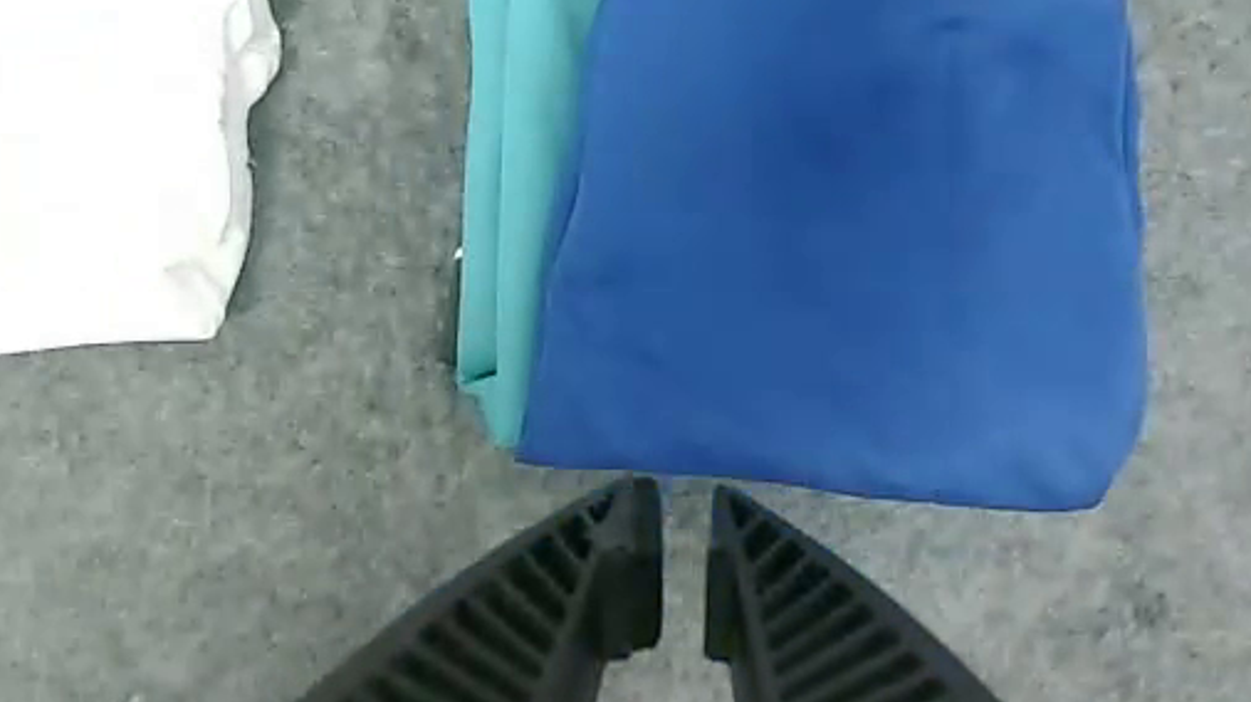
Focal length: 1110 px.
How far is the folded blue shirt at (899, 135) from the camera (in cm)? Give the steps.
Actual size ≈ 13.8 cm
Opposite edges: (582, 90), (1135, 170)
Size in the image = √((1135 − 582)² + (170 − 90)²) = 559 px
Distance = focal length × actual size ÷ size in the image = 1110 × 13.8 ÷ 559 = 27.4 cm
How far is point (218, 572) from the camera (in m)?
0.273
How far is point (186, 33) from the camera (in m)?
0.274
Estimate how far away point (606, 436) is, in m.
0.264
